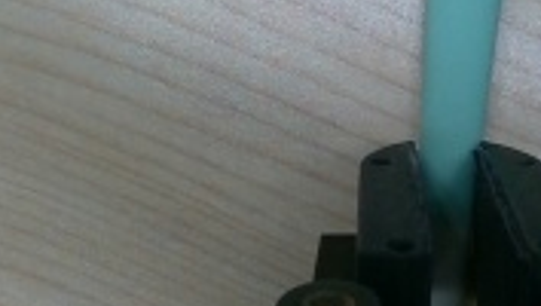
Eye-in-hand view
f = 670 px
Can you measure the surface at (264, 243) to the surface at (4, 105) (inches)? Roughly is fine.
Around 2 inches.
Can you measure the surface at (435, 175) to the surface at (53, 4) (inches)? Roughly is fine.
Around 3 inches.
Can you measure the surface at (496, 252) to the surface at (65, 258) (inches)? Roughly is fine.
Around 3 inches.
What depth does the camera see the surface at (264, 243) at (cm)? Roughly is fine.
Somewhere near 12 centimetres.
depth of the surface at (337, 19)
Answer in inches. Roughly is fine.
4 inches from the camera.
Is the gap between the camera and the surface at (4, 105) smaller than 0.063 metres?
No
